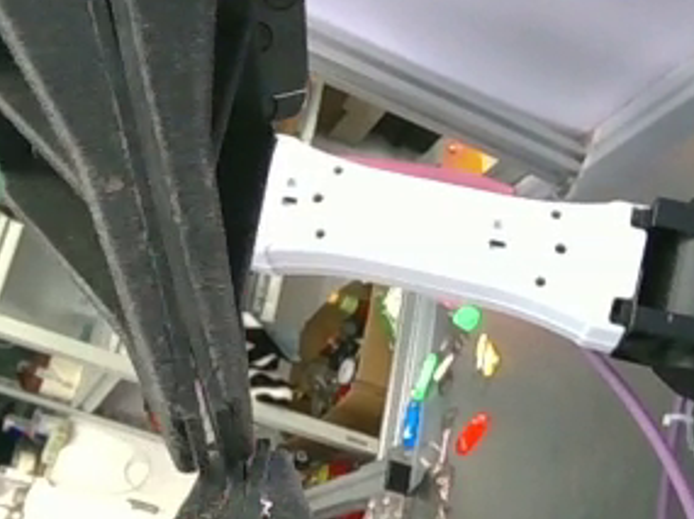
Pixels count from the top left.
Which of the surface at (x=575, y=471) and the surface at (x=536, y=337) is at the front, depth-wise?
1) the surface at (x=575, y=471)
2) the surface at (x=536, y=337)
1

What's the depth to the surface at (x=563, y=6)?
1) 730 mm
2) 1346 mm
1

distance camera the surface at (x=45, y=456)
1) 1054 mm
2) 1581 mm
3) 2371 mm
3

